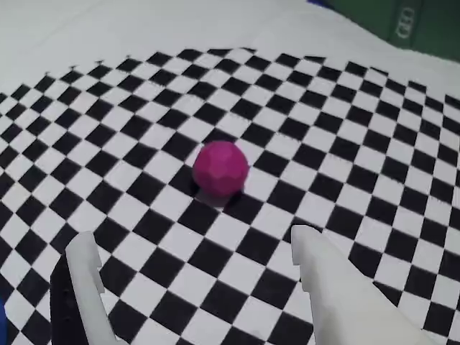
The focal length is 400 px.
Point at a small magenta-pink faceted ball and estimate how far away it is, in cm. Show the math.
Pixel: (221, 167)
Edges: (209, 193), (234, 143)
Apparent size = √((234 − 209)² + (193 − 143)²) = 56 px
True size ≈ 3.3 cm
Depth = focal length × true size / apparent size = 400 × 3.3 / 56 = 23.6 cm
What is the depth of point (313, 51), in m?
0.360
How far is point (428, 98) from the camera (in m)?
0.332
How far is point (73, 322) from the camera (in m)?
0.073
